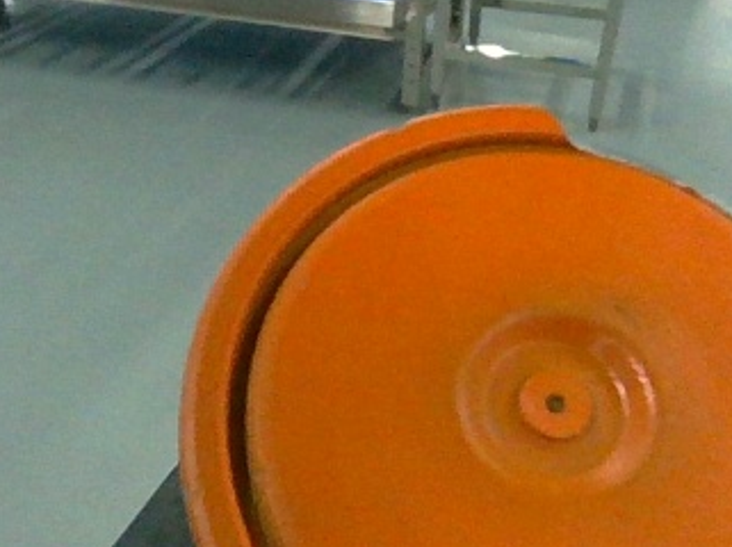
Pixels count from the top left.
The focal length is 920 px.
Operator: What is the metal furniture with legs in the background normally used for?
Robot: It is normally used to hold or support things up off the floor.
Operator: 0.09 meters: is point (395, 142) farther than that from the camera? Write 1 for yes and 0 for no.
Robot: 0
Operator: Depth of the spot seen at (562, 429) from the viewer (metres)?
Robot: 0.067 meters
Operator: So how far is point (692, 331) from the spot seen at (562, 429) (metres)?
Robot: 0.012 meters
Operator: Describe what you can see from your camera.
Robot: A large round orange object with a raised rim and a small hub with a hole fills the lower right of the view. Behind it is a pale, shiny floor with metal furniture legs standing on it at the top. A dark surface shows at the bottom edge, beside the orange object.
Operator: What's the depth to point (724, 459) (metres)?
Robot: 0.068 meters
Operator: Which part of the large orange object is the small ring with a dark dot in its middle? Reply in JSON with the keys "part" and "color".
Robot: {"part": "raised hub with a central hole", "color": "orange"}
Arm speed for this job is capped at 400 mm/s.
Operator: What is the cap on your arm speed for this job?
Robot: Your arm speed is capped at 400 mm/s.
